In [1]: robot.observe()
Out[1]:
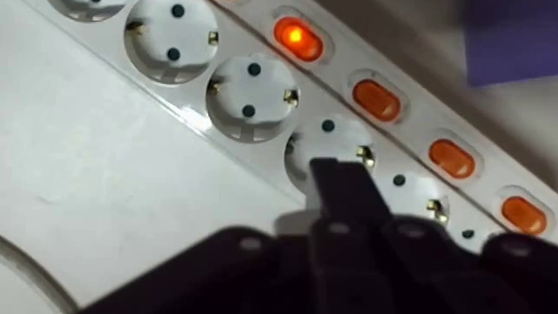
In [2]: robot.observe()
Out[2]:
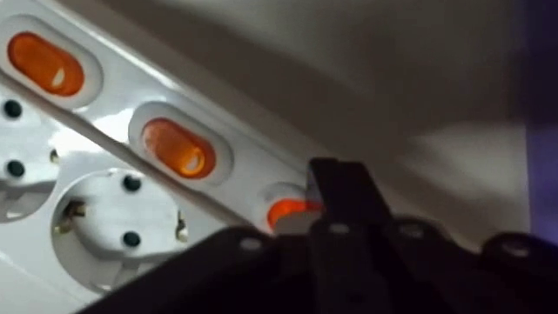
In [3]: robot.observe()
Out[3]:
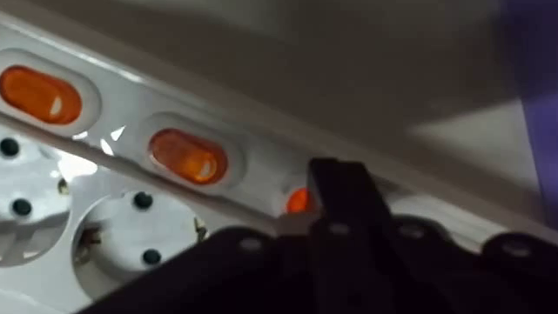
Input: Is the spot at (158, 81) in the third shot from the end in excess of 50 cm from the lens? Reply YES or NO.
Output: NO
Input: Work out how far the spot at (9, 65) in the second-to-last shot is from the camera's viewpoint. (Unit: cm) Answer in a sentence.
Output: Looking through the camera, the spot at (9, 65) in the second-to-last shot is about 16.5 cm away.
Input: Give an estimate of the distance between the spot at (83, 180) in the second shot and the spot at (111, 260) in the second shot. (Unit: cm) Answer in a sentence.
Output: The 3D distance between the spot at (83, 180) in the second shot and the spot at (111, 260) in the second shot comes to 3.2 cm.
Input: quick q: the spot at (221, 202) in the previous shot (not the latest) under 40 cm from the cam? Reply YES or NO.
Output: YES
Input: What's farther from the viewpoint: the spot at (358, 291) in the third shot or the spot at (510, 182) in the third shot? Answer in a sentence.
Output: Comparing the spot at (510, 182) in the third shot and the spot at (358, 291) in the third shot, the more distant object is the spot at (510, 182) in the third shot.
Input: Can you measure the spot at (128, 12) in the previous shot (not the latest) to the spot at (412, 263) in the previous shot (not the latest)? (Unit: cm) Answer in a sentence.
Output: The vector from the spot at (128, 12) in the previous shot (not the latest) to the spot at (412, 263) in the previous shot (not the latest) has a length of 12.4 cm.
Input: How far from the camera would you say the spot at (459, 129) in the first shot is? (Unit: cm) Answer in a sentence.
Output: From the lens, the spot at (459, 129) in the first shot is about 27.9 cm away.
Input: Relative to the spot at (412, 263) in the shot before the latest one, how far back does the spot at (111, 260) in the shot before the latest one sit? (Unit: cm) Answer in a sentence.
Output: The camera's distance to the spot at (111, 260) in the shot before the latest one is greater than its distance to the spot at (412, 263) in the shot before the latest one by 7.8 cm.
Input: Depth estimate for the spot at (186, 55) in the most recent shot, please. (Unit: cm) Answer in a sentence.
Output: Relative to the camera, the spot at (186, 55) in the most recent shot sits at a depth of 19.9 cm.
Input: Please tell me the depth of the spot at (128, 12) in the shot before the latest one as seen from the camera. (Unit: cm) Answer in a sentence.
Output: The image puts the spot at (128, 12) in the shot before the latest one at a depth of 19.7 cm.
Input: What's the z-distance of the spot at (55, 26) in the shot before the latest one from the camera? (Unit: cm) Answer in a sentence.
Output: The depth of the spot at (55, 26) in the shot before the latest one is 16.4 cm.
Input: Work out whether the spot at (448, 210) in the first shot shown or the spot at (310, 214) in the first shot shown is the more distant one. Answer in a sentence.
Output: Of the pair the spot at (448, 210) in the first shot shown and the spot at (310, 214) in the first shot shown, the one farther out is the spot at (448, 210) in the first shot shown.
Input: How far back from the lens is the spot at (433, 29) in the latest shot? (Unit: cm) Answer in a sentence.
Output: The spot at (433, 29) in the latest shot lies at roughly 20.6 cm from the camera.
